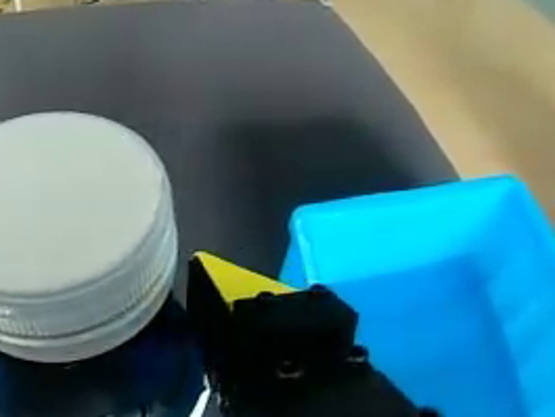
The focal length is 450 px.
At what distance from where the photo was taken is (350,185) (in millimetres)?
358

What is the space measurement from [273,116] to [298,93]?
0.161 feet

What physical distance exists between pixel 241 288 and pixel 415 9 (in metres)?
2.881

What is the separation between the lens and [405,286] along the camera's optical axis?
11.26 inches

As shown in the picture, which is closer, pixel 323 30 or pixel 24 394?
pixel 24 394

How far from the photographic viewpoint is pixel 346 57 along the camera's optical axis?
0.495 metres

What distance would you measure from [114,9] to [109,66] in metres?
0.152

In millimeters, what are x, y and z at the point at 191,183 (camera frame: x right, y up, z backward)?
(-66, 19, -336)

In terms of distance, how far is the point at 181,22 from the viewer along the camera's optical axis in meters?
0.510

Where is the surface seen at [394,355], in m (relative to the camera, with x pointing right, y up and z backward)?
(0.077, -0.090, -0.255)

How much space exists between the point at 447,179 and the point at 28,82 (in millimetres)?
419

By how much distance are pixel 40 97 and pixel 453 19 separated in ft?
9.012

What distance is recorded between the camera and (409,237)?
0.274m

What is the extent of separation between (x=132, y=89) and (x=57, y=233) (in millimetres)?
379

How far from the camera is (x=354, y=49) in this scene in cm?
51.4

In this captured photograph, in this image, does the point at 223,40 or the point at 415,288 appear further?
the point at 223,40

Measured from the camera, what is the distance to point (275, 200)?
1.108 feet

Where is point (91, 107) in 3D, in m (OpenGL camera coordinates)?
(-0.172, 0.092, -0.376)

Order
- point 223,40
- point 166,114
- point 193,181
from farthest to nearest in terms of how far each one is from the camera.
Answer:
1. point 223,40
2. point 166,114
3. point 193,181

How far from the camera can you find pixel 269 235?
31.5cm

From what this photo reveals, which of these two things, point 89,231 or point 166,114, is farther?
point 166,114

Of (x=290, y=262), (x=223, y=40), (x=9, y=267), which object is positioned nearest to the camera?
(x=9, y=267)

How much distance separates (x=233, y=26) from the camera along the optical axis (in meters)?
0.518
